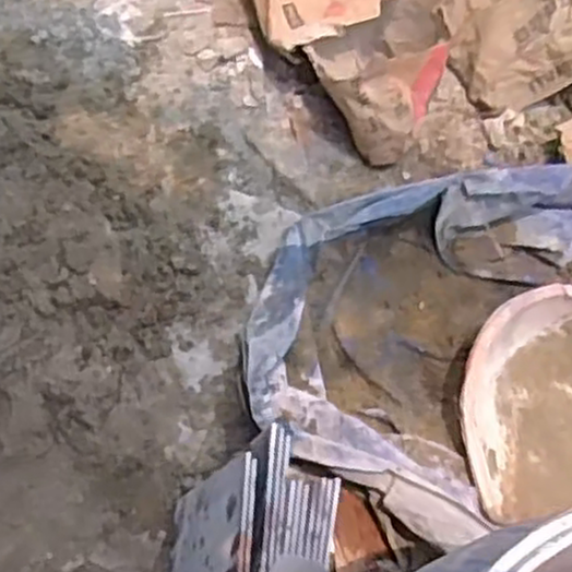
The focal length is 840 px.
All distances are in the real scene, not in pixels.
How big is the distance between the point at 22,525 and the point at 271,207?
774 mm

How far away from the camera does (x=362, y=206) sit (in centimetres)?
163.3

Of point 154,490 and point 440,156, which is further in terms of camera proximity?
point 440,156

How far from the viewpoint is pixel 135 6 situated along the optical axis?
74.16 inches

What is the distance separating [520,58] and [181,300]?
0.84 m

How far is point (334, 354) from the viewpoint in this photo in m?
1.59

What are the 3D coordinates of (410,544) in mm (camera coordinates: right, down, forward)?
(204, 425, 1388)

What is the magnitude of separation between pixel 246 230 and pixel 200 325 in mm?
219

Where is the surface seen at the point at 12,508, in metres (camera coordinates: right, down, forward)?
(-0.483, 0.393, 1.421)

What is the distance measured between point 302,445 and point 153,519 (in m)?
0.32

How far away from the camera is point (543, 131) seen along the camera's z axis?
5.917 feet

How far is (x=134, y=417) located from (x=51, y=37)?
0.88 meters

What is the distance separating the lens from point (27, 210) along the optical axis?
60.20 inches

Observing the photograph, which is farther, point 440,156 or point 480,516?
point 440,156

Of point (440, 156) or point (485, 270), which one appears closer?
point (485, 270)

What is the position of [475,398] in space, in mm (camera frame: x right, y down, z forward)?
(314, 191, 1445)

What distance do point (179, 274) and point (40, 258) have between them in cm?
27.3

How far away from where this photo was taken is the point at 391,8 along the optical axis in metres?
1.82

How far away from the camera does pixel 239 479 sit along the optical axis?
1.17 meters

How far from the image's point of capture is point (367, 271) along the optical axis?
5.370 feet

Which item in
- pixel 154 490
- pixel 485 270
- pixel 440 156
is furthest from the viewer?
pixel 440 156

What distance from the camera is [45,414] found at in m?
1.45

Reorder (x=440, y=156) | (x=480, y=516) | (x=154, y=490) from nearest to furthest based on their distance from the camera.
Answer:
(x=480, y=516)
(x=154, y=490)
(x=440, y=156)
